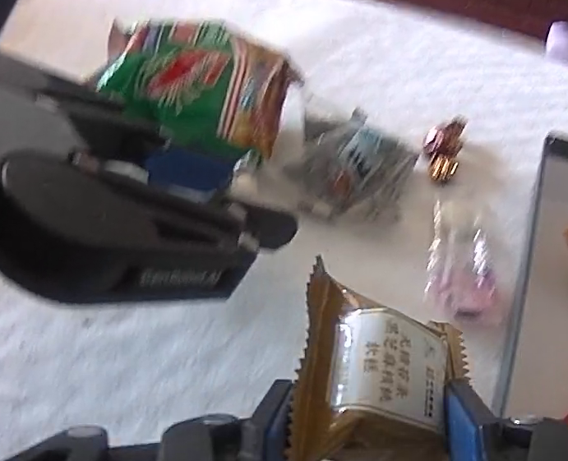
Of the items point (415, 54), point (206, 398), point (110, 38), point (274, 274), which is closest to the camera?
point (206, 398)

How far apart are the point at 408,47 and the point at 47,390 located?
1.362 feet

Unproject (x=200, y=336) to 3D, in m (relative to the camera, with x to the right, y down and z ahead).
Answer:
(-0.038, 0.046, 0.265)

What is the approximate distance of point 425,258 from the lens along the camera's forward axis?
307 millimetres

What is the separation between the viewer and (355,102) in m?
0.433

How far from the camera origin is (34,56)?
1.633 ft

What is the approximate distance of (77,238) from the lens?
0.145m

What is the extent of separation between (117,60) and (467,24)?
1.780 metres

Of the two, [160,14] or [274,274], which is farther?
[160,14]

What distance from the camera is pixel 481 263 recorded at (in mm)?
301

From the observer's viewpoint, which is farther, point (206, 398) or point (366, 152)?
point (366, 152)

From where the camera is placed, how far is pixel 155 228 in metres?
0.173

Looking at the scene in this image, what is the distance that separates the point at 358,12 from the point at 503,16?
147.3cm

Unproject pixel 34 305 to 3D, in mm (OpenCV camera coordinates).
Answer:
(-122, 35, 277)

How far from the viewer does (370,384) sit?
0.410 ft

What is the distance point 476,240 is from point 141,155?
0.589 ft

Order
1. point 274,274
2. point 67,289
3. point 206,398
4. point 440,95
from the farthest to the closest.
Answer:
point 440,95 > point 274,274 > point 206,398 > point 67,289

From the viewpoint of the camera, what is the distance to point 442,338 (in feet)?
0.460

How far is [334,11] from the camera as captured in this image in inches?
22.45

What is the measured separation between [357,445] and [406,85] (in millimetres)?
379

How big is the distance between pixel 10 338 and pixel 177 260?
13.7 centimetres

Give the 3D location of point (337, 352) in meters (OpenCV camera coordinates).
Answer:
(0.012, 0.027, 0.134)
